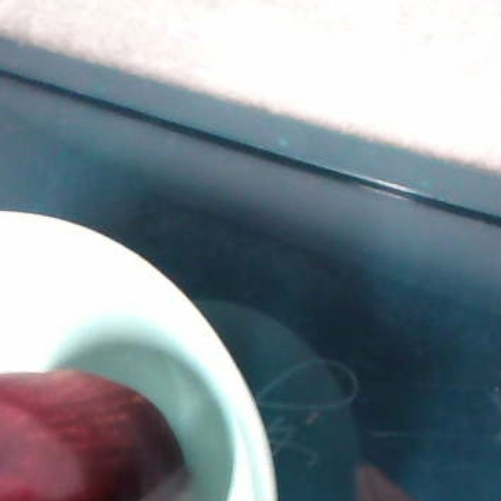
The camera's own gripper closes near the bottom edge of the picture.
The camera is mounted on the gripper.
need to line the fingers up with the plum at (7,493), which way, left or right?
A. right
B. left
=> B.
